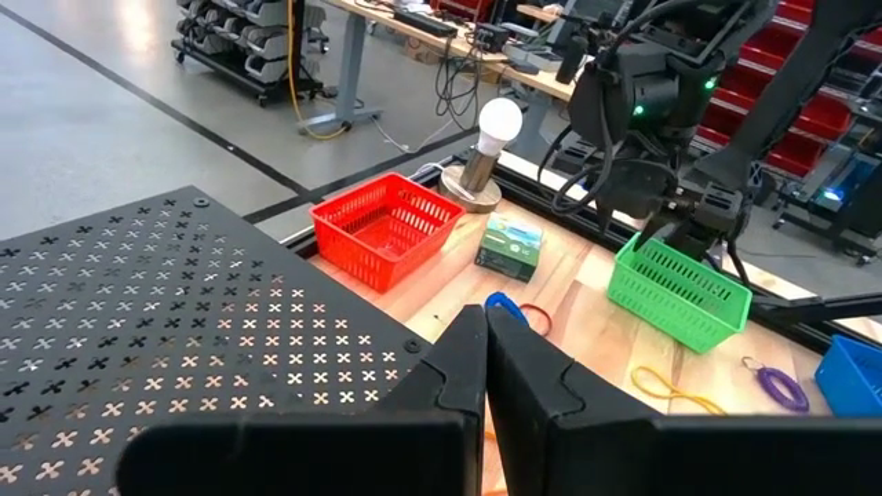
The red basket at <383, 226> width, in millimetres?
123 millimetres
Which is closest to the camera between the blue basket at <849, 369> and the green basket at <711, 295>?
the blue basket
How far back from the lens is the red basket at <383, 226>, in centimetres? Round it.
56 centimetres
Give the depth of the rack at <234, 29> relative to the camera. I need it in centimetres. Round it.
268 centimetres
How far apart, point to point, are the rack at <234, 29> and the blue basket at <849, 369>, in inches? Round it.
124 inches
